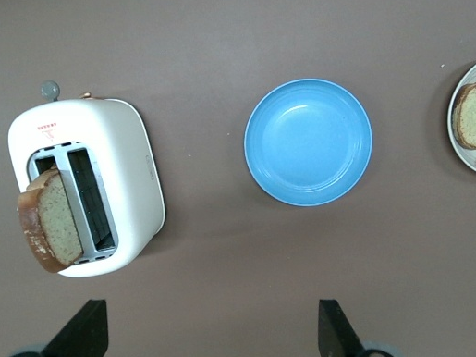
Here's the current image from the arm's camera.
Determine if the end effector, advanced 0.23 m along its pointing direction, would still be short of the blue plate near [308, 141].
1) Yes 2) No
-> 1
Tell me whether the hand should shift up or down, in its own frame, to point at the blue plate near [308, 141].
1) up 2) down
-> 1
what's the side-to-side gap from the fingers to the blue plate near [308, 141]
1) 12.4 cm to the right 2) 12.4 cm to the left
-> 1
